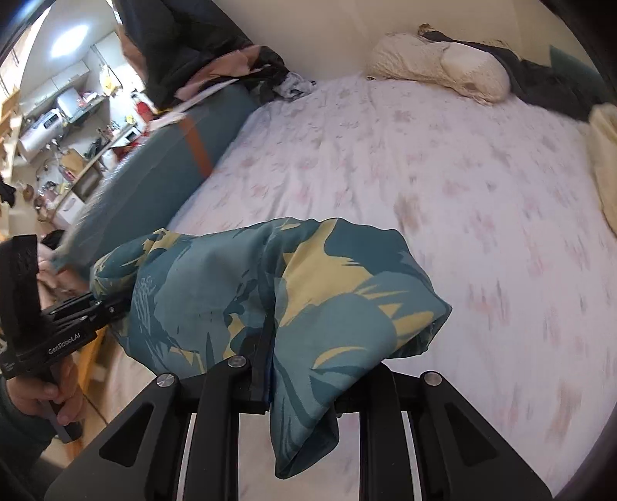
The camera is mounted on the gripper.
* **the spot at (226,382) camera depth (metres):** 0.066
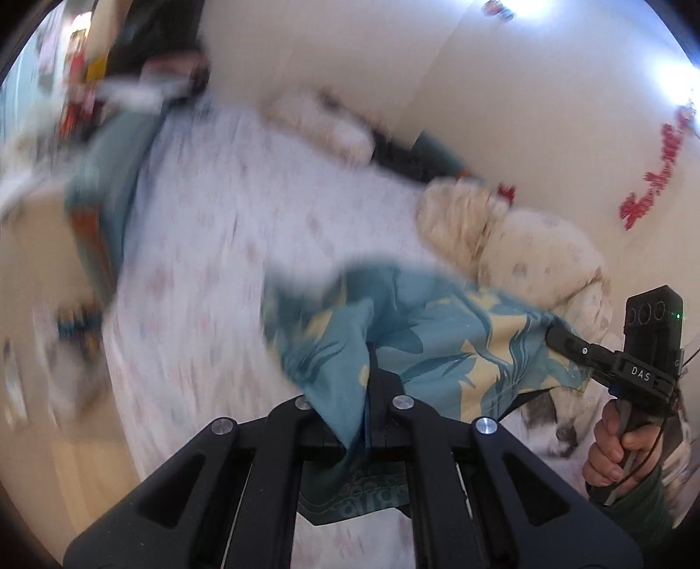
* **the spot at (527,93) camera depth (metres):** 0.899
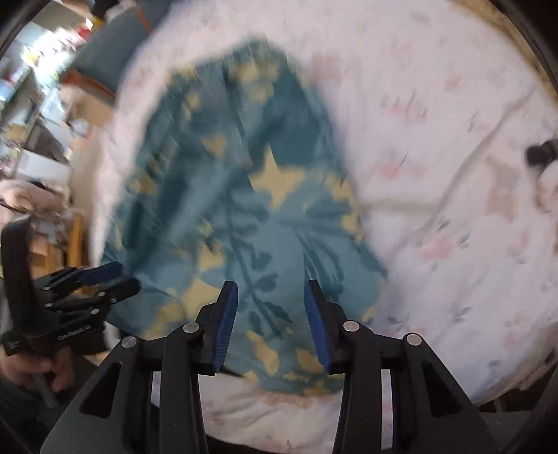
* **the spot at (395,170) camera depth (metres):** 0.161
